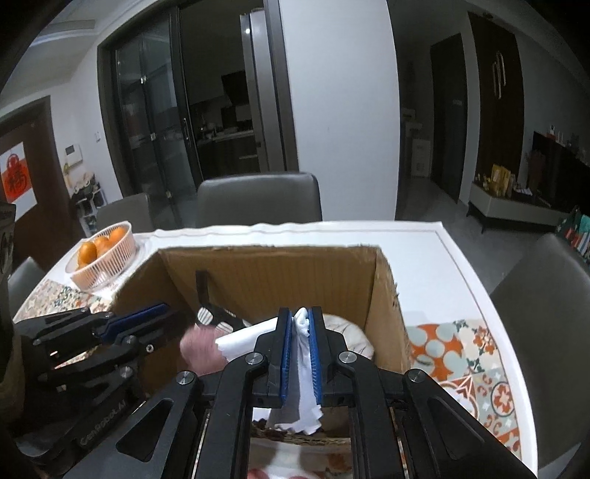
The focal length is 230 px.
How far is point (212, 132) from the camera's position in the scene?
3147 millimetres

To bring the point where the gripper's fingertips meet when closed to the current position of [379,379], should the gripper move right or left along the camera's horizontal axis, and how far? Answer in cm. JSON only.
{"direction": "right", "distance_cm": 2.6}

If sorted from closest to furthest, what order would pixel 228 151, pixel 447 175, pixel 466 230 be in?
1. pixel 466 230
2. pixel 447 175
3. pixel 228 151

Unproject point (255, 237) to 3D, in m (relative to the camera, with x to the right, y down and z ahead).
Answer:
(-0.097, -0.037, 0.508)

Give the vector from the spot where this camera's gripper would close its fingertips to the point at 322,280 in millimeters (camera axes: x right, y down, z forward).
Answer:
(20, -13, 72)

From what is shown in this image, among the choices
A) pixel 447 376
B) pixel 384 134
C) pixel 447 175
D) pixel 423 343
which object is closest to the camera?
pixel 447 376

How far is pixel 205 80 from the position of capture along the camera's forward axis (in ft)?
8.190

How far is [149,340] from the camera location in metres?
0.102

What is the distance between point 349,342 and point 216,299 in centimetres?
15.2

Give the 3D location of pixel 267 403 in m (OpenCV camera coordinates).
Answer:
(-0.011, 0.052, 0.067)

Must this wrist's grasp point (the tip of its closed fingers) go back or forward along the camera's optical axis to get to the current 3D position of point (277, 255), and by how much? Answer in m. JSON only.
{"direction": "forward", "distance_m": 0.064}

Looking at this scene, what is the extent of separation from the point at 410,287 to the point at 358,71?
1130 millimetres

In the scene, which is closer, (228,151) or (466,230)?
(466,230)

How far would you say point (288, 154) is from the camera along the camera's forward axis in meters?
1.220

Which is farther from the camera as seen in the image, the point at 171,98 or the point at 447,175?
the point at 447,175

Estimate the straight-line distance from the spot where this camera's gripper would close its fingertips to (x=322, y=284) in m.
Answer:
0.079

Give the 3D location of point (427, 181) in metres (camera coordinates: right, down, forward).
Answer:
(1.844, -1.029, 2.755)

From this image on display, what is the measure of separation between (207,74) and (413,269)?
3.787 m

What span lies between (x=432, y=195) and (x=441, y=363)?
2.756 m

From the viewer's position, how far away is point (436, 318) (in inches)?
10.76

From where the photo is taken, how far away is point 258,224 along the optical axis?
576mm

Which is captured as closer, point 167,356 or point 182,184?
point 167,356

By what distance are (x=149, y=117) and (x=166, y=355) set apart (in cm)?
178.4

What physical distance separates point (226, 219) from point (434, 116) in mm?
3288

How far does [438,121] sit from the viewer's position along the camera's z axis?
2.246 metres

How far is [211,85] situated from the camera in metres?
2.558

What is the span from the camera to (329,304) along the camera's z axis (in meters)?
0.219
